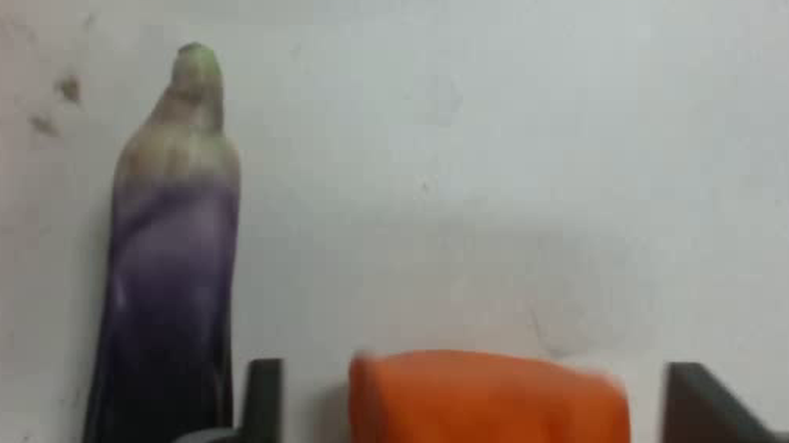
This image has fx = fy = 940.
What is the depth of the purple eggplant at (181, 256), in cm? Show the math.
Actual span ≈ 2.9 cm
Edges: (109, 248), (233, 262)
Span in the image = sqrt((233 - 109)^2 + (262 - 248)^2) = 125 px
Depth = focal length * actual span / span in the image = 940 * 2.9 / 125 = 21.8 cm
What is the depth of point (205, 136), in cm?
22.2
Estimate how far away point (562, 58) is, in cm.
24.8
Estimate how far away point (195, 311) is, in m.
0.21
